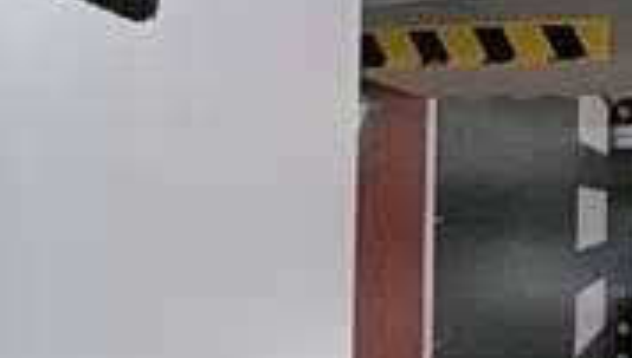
Can you tell how far the spot at (x=477, y=271) is from the camera? (in cm)
371 cm
For this photo, is the spot at (x=129, y=264) or the spot at (x=605, y=5) closer to the camera?
the spot at (x=129, y=264)
Compared with the spot at (x=392, y=310), is the spot at (x=619, y=356) farther from the camera? True or false?
true
What depth would a depth sensor at the camera report for the spot at (x=548, y=72)? (in cm)
223 cm
Tell me how far into the scene the spot at (x=580, y=83) sits, measured from the camera. (in cm)
238 cm
